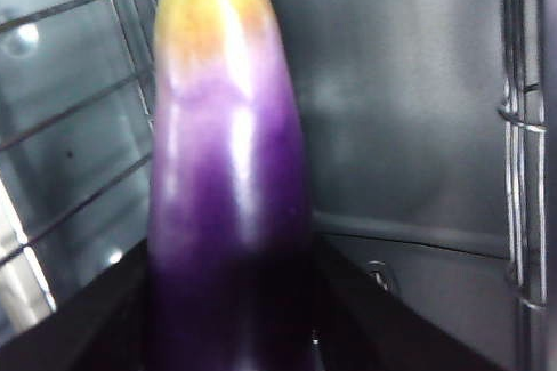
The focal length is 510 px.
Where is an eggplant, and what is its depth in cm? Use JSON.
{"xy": [220, 190], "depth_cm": 9.1}
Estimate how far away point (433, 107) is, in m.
0.245
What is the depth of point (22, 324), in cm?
20.0
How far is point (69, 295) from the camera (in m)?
0.214
